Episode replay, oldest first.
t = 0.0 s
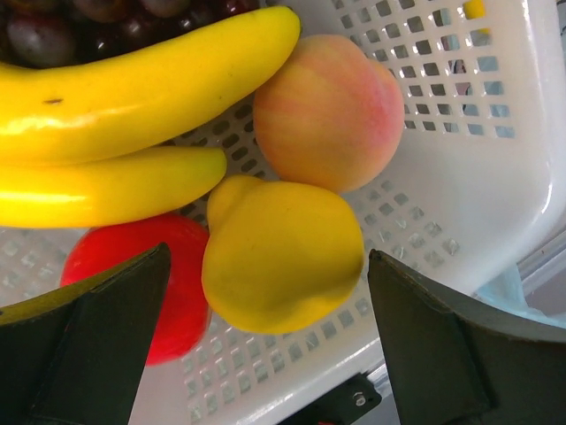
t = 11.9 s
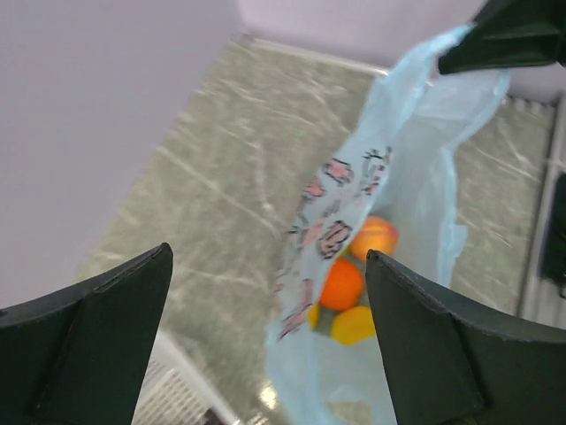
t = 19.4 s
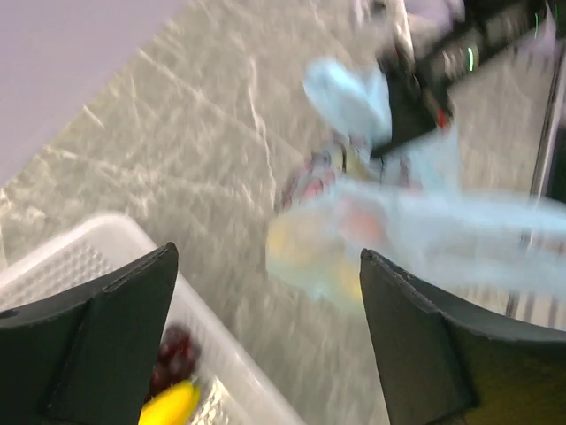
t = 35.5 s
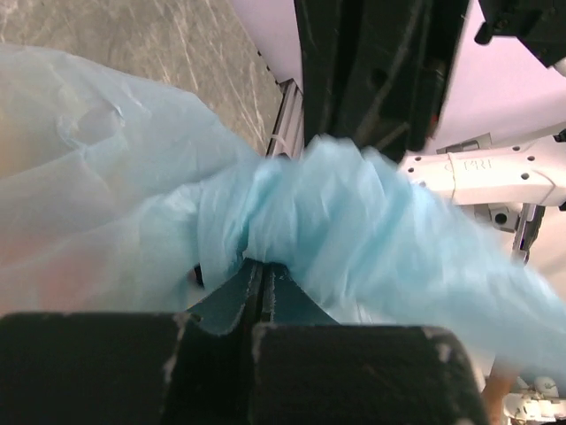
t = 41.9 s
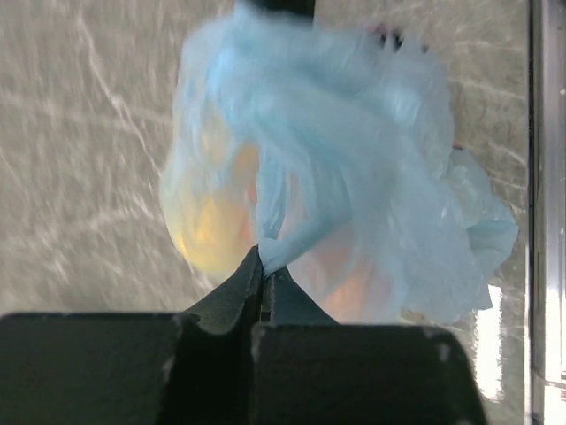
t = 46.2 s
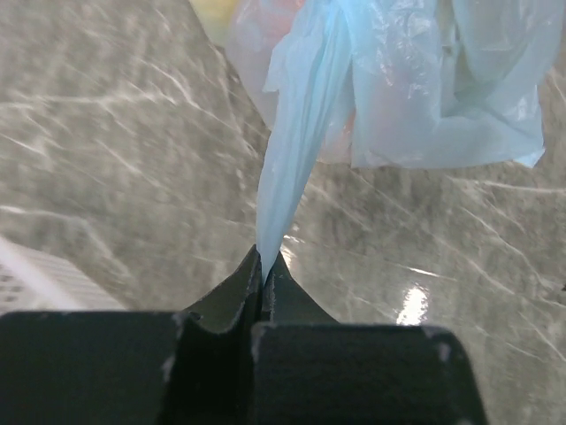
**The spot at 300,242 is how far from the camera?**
28.3 cm

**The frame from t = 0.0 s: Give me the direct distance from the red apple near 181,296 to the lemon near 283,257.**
5.7 cm

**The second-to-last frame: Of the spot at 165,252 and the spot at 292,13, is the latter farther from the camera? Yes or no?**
no

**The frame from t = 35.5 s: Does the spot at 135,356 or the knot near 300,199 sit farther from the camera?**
the knot near 300,199

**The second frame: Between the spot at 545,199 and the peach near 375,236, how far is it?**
31.9 cm

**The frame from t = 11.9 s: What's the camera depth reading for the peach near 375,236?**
53.0 cm

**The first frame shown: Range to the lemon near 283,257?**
13.4 cm

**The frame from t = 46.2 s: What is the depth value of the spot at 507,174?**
26.4 cm

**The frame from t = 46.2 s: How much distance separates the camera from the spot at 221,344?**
4.5 cm

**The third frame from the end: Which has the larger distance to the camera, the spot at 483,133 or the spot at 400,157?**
the spot at 483,133

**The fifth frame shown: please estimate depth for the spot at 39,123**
47.0 cm

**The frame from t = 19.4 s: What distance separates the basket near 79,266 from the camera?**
37.9 cm

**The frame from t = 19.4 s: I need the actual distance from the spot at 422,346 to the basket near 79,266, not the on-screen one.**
39.2 cm

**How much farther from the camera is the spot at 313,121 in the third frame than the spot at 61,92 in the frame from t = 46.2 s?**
24.7 cm

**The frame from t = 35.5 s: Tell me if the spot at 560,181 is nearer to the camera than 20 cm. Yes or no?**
no

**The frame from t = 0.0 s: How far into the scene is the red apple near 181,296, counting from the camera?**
15.9 cm

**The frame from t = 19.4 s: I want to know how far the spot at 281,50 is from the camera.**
64.1 cm

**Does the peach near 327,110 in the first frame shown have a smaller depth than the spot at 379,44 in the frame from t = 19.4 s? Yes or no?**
yes

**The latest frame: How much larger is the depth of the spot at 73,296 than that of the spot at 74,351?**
16.8 cm

